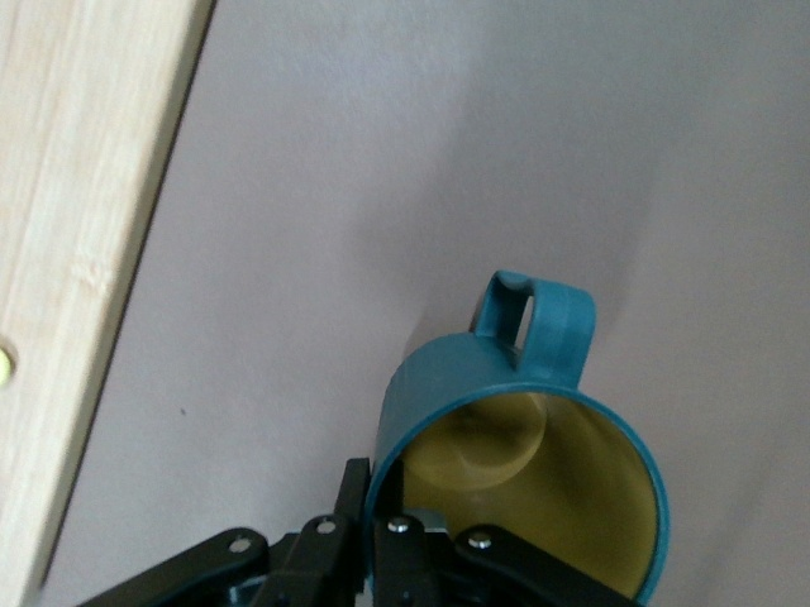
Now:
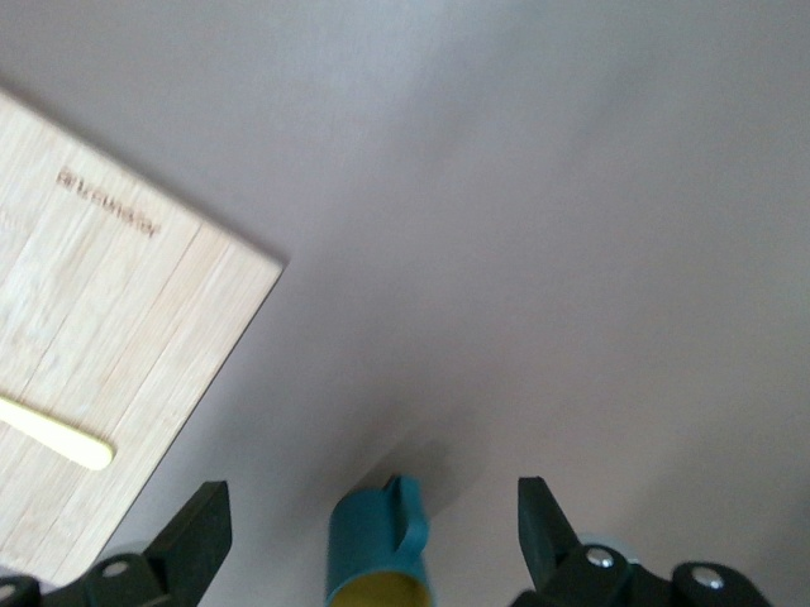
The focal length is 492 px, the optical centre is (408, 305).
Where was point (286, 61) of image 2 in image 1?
out of view
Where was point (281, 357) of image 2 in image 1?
[254, 154]
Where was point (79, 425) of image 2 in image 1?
out of view
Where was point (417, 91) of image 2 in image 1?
out of view
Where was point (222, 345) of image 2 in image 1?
[139, 132]
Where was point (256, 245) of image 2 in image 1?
out of view
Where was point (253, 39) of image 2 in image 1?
out of view
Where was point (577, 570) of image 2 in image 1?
on the gripper
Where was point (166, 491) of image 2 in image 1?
[126, 438]
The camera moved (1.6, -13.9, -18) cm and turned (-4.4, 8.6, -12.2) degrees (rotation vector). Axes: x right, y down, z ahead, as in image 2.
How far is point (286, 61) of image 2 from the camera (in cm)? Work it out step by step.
In image 1: out of view, so can't triangulate
Depth ≈ 32.2 cm
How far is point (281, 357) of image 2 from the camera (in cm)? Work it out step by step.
In image 1: (254, 154)
Lens distortion: small
Corrected for the turn = (254, 154) rotated by (4.4, -8.6, 12.2) degrees = (206, 61)
Disparity in y = 61 − 357 = -296 px
Pixels from centre = 61 − 305 = -244 px
Depth = (focal length × move down − pixels from centre × move ahead) ÷ disparity = (492 × (-13.9) − (-244) × (-18)) ÷ (-296) = (-6838.8 − 4392) ÷ (-296) = -11230.8 ÷ (-296) = 37.9 cm
